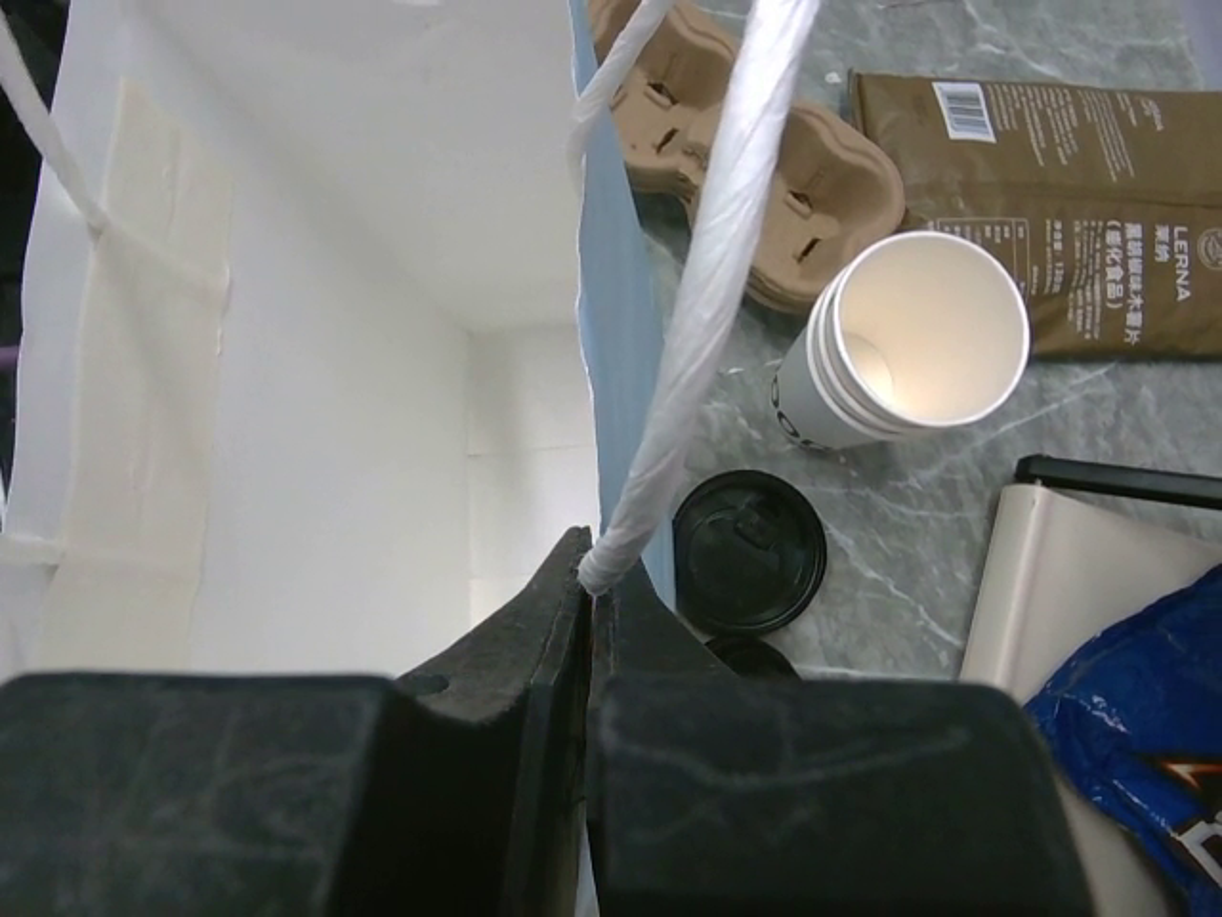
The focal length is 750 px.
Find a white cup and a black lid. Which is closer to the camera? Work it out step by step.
White cup: at (913, 344), depth ≈ 38.2 cm
Black lid: at (749, 533), depth ≈ 43.8 cm
Comparison: 38.2 < 43.8
Closer to the camera: white cup
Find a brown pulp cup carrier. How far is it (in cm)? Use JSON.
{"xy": [837, 190], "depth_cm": 43.9}
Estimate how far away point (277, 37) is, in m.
0.199
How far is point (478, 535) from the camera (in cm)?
37.8
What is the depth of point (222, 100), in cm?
20.7
